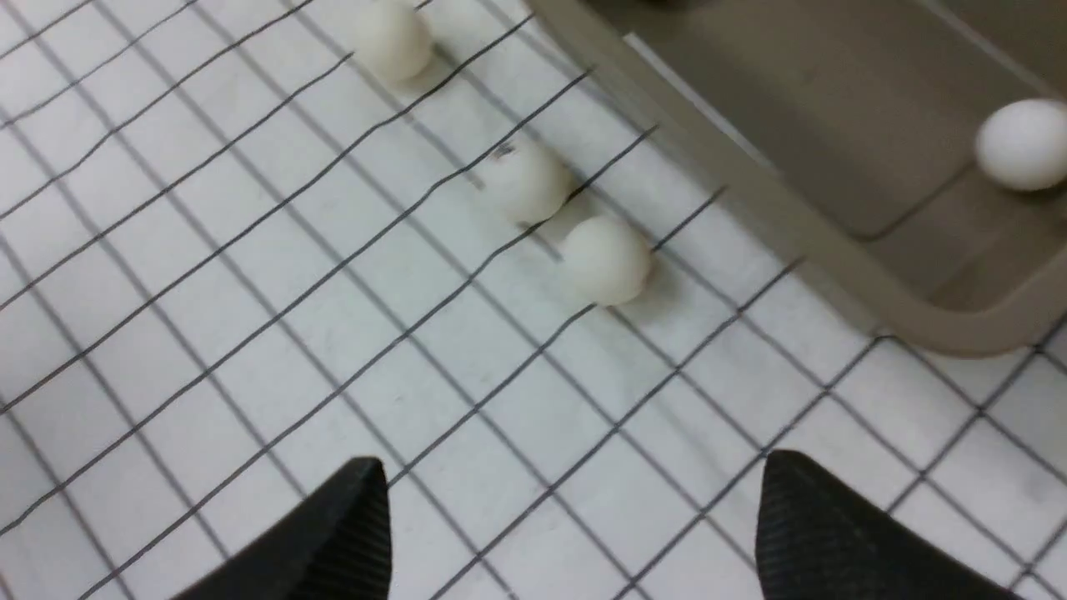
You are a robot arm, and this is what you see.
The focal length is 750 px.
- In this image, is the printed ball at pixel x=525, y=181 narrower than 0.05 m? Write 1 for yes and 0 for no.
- 1
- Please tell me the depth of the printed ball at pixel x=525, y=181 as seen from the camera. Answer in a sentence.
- It's about 0.332 m away.
